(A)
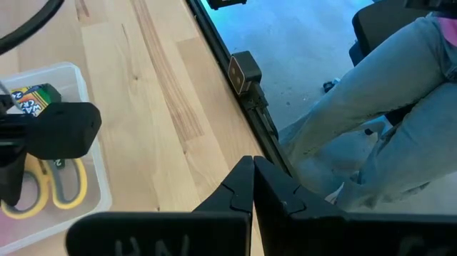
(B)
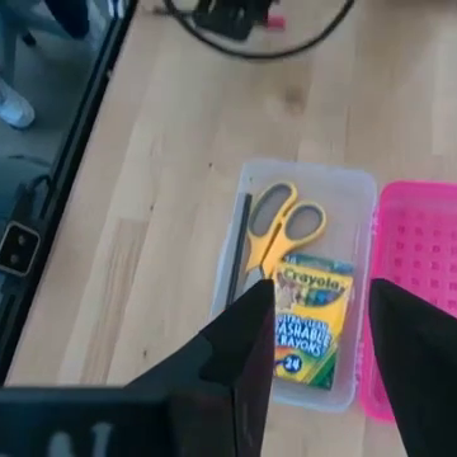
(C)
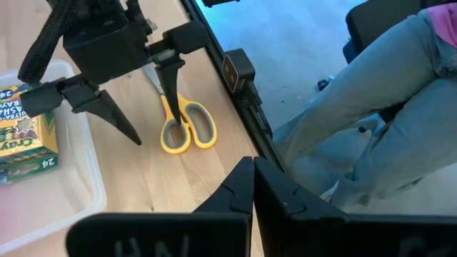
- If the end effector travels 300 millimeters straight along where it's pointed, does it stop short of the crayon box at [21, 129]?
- no
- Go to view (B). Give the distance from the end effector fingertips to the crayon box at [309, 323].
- approx. 252 millimeters
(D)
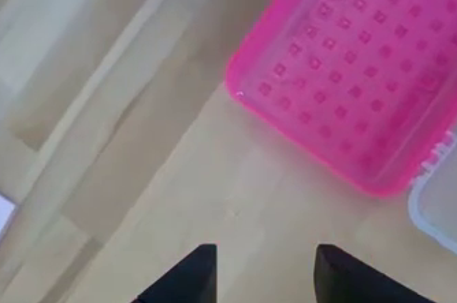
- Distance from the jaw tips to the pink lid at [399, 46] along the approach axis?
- approx. 221 millimeters
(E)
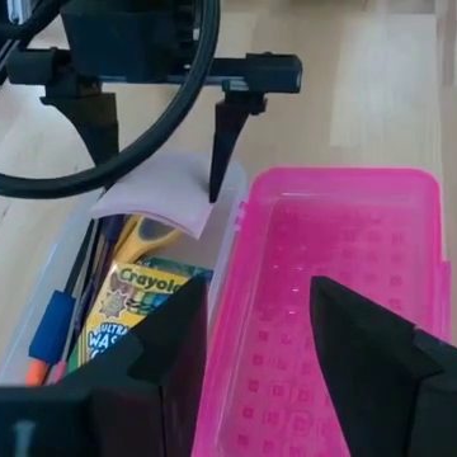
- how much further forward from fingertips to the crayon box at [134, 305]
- approx. 149 millimeters
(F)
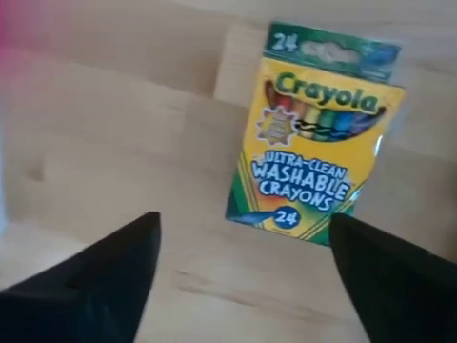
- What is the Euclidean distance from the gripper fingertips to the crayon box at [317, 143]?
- approx. 72 millimeters
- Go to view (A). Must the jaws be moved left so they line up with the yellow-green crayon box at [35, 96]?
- yes
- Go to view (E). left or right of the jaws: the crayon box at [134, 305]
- left
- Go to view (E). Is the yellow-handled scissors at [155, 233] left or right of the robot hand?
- left
